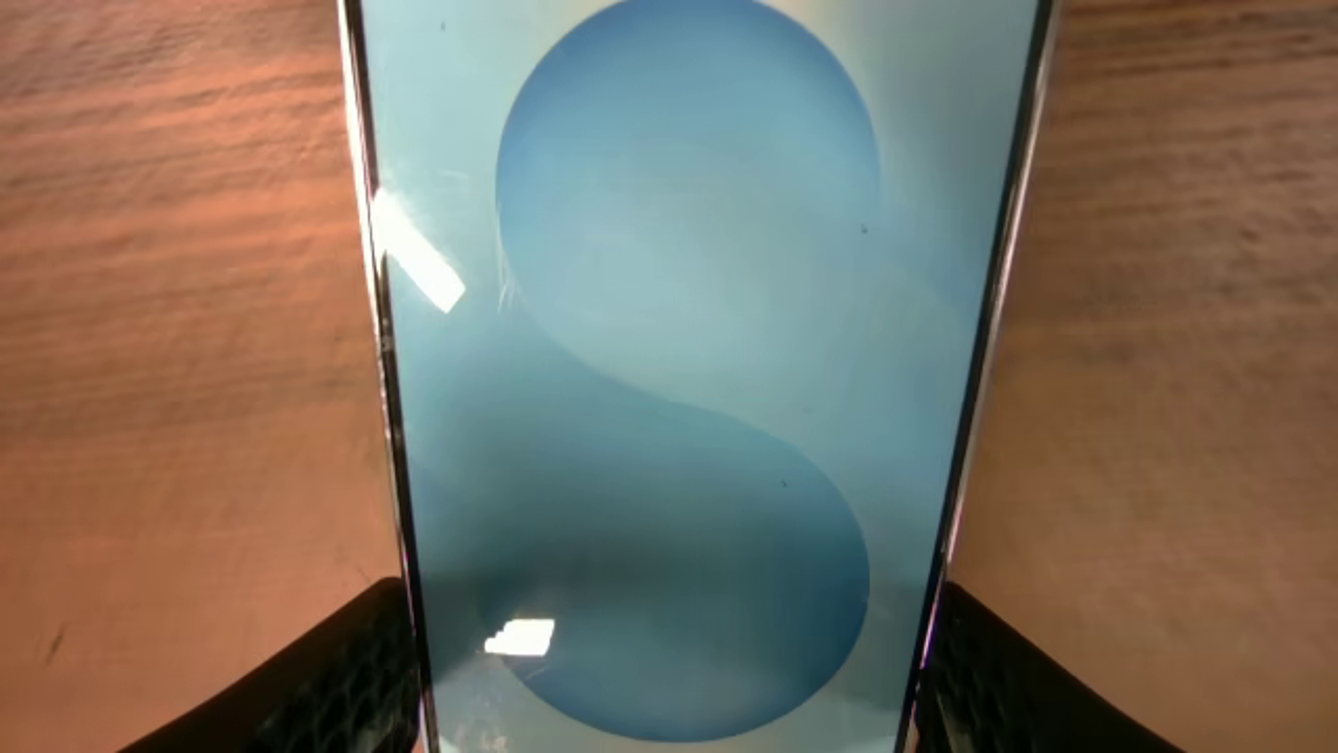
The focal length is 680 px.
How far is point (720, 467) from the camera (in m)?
0.082
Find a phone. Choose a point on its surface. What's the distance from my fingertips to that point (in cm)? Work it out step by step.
Where the fingertips would meet: pixel (663, 618), depth ≈ 9.5 cm
Phone: pixel (690, 187), depth ≈ 7.3 cm
Forward = object depth - fingertip depth = 7.3 - 9.5 = -2.2 cm
Right of the fingertips ≈ 0.3 cm
Down from the fingertips ≈ -5.4 cm
Total distance = √(forward² + right² + down²) = √((-2.2)² + 0.3² + (-5.4)²) = 5.8 cm
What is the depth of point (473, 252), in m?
0.075
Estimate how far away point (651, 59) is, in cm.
6.9
